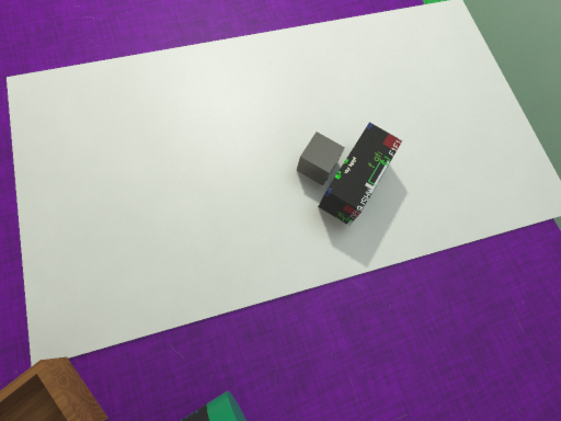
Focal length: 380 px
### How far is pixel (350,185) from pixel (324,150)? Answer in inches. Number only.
1.6

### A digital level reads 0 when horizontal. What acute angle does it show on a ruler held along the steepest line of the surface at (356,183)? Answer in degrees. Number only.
0

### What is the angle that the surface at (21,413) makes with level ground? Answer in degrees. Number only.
0

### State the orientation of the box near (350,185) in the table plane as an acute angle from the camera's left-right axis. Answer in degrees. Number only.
58

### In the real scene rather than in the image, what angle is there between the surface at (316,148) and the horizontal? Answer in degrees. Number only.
0

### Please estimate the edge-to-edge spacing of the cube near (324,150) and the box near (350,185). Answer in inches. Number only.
0.2

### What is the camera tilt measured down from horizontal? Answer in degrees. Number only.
71

